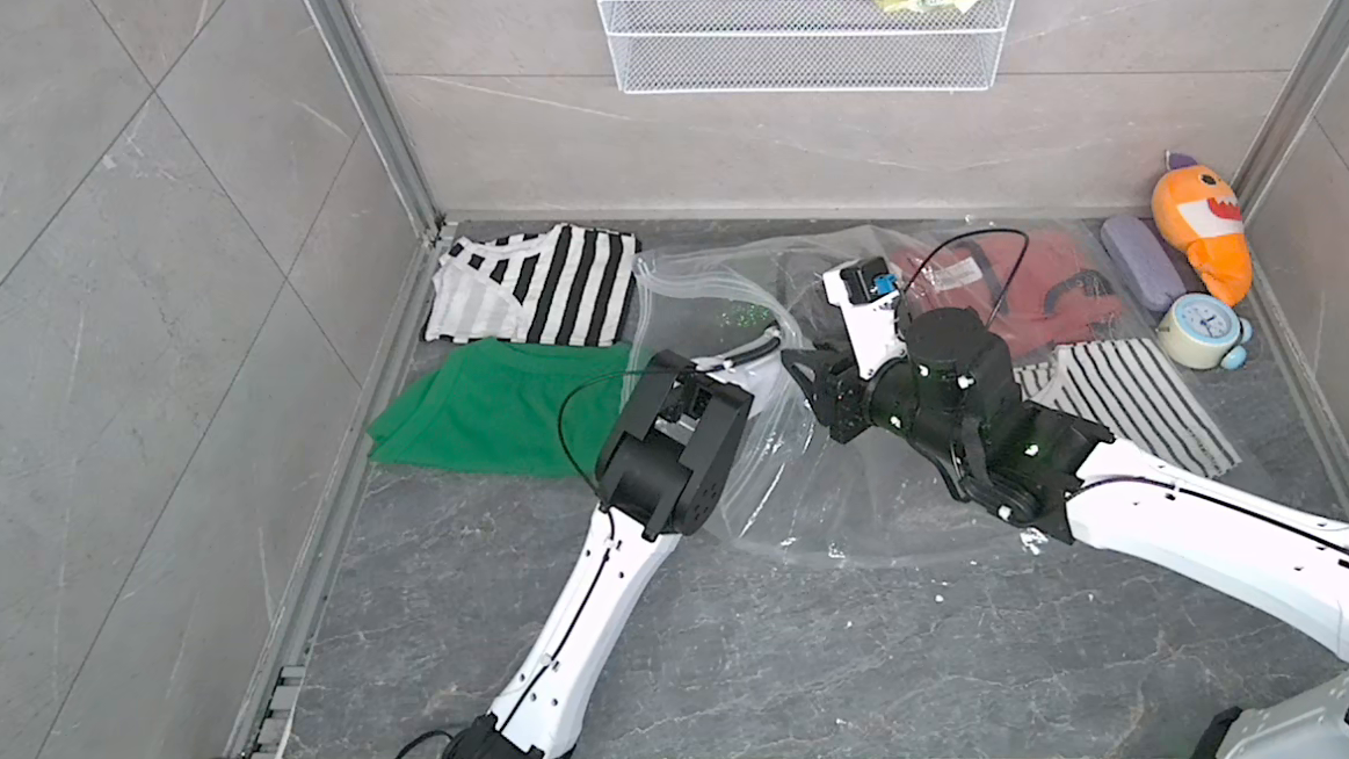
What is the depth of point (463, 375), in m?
1.026
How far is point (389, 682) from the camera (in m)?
0.829
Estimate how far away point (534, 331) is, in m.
1.093
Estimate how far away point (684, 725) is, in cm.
80.4
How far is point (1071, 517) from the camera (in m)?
0.567
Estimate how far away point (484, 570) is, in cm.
90.4
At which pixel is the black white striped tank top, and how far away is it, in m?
(565, 282), 1.143 m
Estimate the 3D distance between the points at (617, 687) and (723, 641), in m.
0.110
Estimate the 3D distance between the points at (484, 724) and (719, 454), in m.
0.280
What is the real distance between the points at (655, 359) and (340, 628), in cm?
48.1
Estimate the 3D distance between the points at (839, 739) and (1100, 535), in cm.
38.8
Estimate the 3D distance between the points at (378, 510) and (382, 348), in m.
0.277
